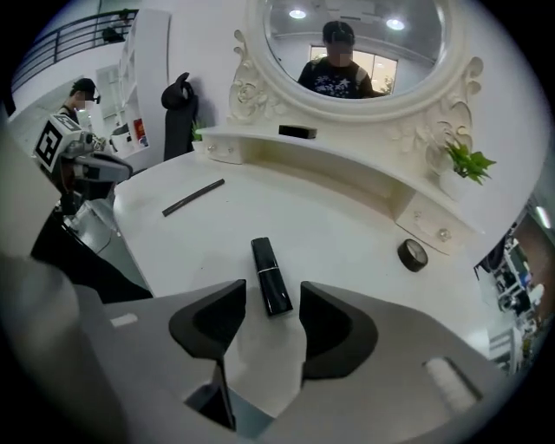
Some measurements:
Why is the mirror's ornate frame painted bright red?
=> The mirror's frame isn't red; it's a white or cream colour.
Is the surface at <284, 297> less than 5.9 inches from the camera? Yes or no?
=> yes
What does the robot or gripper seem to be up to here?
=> It seems to be about to pick up a small black tube from a white dressing table.
Estimate, in the real 3D scene, the distance from the black lipstick tube located at <266, 269> to the surface at <320, 242>. Give it in inches. Reply in plain English.
=> Straight-line distance, the black lipstick tube located at <266, 269> to the surface at <320, 242>: 3.3 inches.
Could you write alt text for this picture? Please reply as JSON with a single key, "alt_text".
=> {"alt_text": "Fisheye view from above a gripper reaching over a white vanity table with a few dark items on it, below an ornate mirror reflecting a person."}
